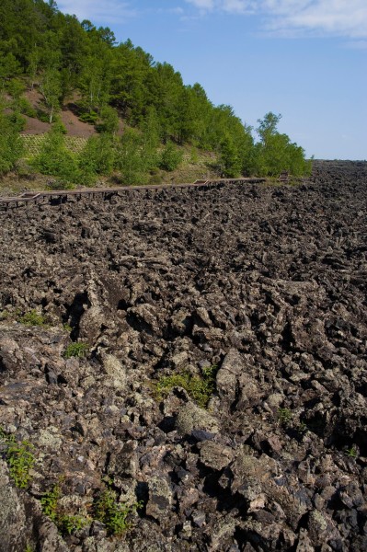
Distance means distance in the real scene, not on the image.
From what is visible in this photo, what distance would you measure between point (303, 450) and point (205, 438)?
64.9 inches

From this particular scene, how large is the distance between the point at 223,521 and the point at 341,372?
14.9 ft

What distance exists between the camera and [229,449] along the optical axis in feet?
22.0

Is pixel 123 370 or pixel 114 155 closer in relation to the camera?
pixel 123 370

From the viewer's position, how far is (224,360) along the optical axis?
934 centimetres

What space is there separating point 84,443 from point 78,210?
17417 mm

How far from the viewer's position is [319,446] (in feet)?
24.2

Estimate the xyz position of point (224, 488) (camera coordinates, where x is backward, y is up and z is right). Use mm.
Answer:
(-6031, -2863, 559)

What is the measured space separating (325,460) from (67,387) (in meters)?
4.62

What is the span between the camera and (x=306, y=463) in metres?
6.81

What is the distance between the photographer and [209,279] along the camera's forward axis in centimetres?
1356

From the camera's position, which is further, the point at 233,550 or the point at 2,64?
the point at 2,64

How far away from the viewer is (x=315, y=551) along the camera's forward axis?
5.40 m

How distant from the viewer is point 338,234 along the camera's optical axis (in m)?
21.3

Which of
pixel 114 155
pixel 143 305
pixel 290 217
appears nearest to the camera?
pixel 143 305

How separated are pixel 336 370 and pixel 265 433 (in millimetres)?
2558

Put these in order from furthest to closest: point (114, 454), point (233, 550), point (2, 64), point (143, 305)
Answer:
point (2, 64) > point (143, 305) > point (114, 454) > point (233, 550)

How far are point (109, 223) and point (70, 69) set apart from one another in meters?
54.3

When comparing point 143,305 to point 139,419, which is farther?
point 143,305

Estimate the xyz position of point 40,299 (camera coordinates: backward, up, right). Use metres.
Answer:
(-12.36, -0.65, -3.95)

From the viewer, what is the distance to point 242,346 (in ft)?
32.5

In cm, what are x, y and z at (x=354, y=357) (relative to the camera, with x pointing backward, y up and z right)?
(-954, -174, 365)

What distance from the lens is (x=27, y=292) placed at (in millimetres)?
12438
